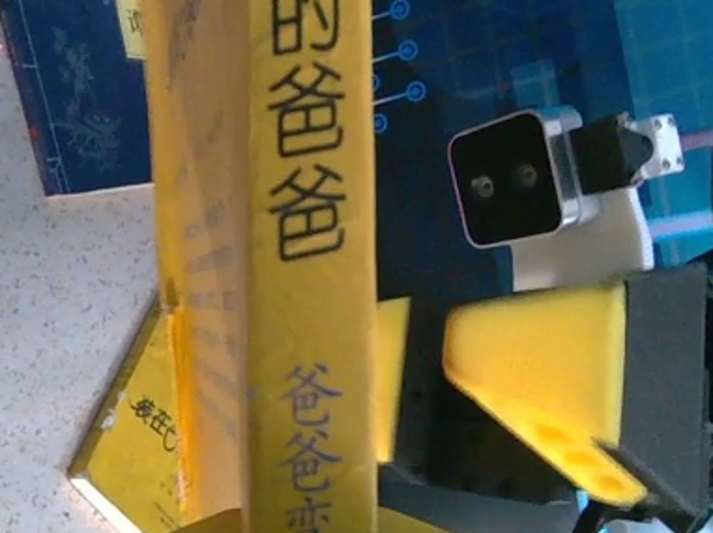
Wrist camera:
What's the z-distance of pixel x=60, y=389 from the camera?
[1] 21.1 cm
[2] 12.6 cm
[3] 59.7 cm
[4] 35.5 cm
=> 4
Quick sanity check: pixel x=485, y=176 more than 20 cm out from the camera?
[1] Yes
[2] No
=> 1
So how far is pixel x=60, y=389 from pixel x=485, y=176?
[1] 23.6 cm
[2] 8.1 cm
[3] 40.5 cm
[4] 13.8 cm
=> 1
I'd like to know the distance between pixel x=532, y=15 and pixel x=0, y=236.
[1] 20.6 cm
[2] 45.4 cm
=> 2
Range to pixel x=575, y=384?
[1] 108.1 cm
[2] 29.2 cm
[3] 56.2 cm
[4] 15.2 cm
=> 4
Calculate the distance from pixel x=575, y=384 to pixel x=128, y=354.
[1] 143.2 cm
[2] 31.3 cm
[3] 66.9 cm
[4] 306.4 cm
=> 2
